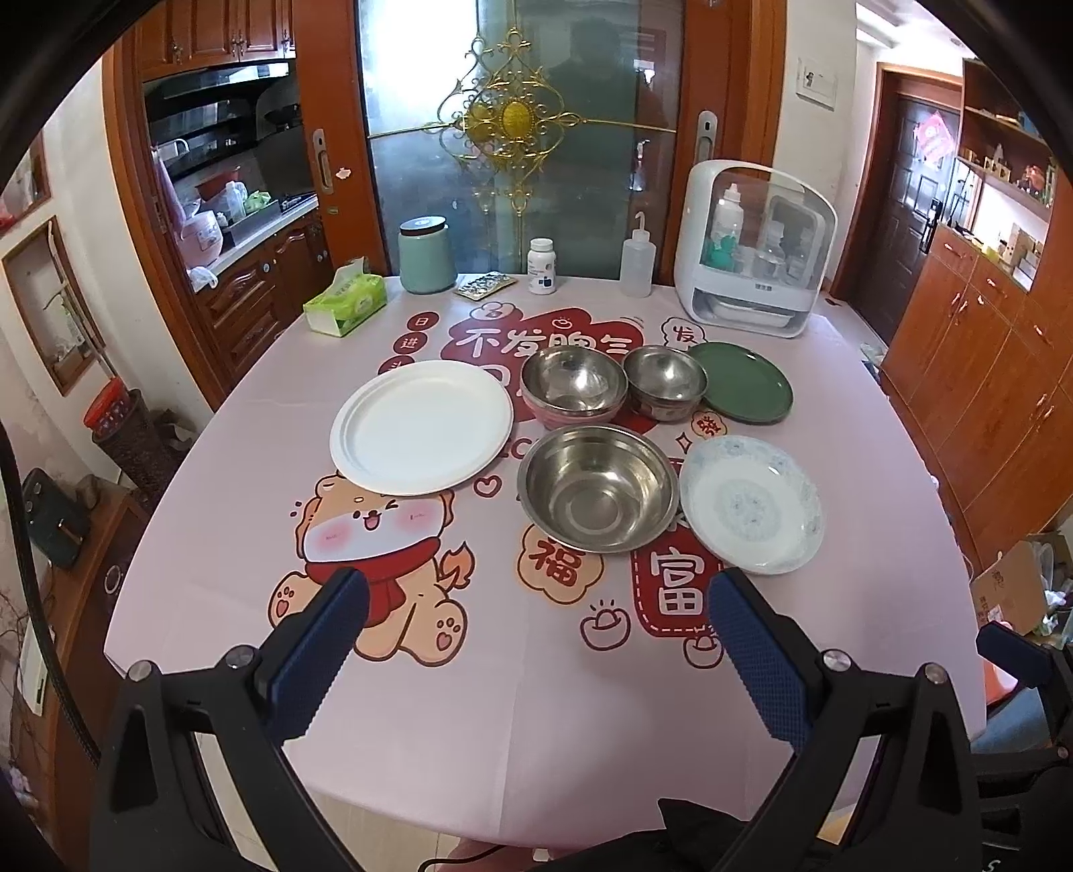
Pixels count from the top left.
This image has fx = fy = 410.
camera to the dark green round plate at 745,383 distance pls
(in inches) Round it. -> 22 in.
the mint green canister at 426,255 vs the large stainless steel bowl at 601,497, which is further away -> The mint green canister.
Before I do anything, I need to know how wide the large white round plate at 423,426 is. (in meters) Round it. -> 0.23 m.
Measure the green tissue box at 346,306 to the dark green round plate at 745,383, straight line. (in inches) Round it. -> 26 in.
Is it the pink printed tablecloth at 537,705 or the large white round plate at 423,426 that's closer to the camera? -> The pink printed tablecloth.
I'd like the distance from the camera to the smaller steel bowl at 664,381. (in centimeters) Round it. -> 50 cm.
